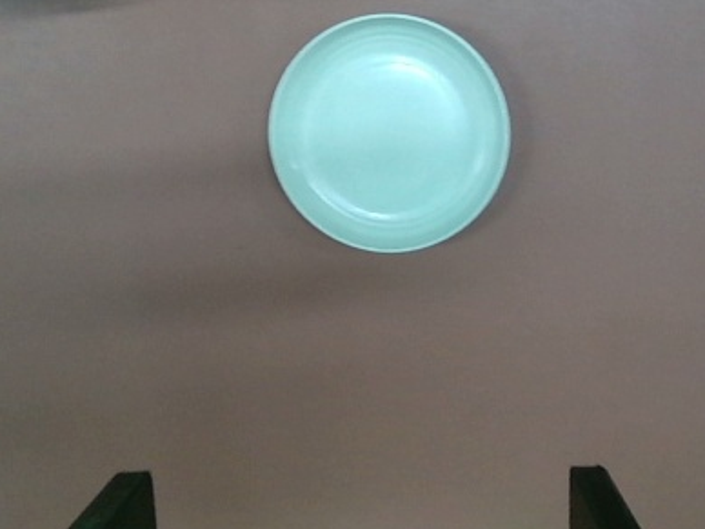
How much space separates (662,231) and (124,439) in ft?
1.798

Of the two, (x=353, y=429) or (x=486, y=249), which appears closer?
(x=486, y=249)

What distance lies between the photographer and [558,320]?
630mm

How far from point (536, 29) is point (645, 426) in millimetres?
382

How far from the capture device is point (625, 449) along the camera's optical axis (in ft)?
2.170

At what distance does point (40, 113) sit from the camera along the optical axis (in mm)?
630

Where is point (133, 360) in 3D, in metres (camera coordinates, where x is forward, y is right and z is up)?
(0.692, -0.207, -0.090)

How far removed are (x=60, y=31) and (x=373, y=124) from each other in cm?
27.9

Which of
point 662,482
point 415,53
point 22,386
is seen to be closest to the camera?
point 415,53

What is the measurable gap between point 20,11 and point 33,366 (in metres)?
0.330

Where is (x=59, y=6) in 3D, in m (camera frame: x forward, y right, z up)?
(0.600, -0.248, 0.219)

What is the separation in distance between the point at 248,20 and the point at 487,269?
0.298 m

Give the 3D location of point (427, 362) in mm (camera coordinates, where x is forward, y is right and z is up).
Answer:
(657, 71, -91)

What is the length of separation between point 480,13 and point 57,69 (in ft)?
1.203

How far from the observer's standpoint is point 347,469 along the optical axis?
70.1 cm

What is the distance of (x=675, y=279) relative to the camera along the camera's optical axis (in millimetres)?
605

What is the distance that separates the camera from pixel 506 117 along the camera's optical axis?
1.846 ft

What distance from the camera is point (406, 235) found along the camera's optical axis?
60.8cm

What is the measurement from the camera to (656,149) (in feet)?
1.881

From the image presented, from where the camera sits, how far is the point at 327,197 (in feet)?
2.003

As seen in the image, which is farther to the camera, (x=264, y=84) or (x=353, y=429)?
(x=353, y=429)

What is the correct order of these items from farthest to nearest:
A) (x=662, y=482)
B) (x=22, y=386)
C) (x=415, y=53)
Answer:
(x=22, y=386), (x=662, y=482), (x=415, y=53)

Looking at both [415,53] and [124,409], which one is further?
[124,409]
